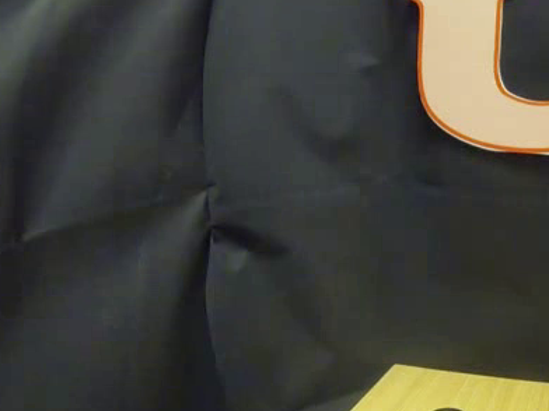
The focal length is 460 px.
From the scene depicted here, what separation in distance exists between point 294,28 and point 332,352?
53.9 centimetres

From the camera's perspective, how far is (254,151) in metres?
0.603

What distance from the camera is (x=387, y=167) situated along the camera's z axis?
0.598 meters

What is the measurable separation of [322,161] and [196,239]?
0.654 feet

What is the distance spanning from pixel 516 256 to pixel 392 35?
0.391 meters

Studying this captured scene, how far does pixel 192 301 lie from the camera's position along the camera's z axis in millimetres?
588

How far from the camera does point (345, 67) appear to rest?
590 mm

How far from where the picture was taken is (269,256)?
627 mm

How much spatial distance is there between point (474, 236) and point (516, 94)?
0.222 m

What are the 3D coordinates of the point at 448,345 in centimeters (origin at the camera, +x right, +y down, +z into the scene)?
(25.2, 23.7, 59.4)

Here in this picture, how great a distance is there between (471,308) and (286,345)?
28.3 centimetres

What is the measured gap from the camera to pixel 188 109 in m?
0.579

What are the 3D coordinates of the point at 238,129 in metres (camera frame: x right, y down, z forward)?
(-0.055, -0.113, 0.599)

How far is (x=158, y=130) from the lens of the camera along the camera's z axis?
0.556 metres

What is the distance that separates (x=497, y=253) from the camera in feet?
1.728

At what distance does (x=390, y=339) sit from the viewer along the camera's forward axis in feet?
2.132

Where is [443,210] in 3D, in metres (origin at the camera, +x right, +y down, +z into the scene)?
(0.222, 0.006, 0.565)

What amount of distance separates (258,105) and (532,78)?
34.6 centimetres
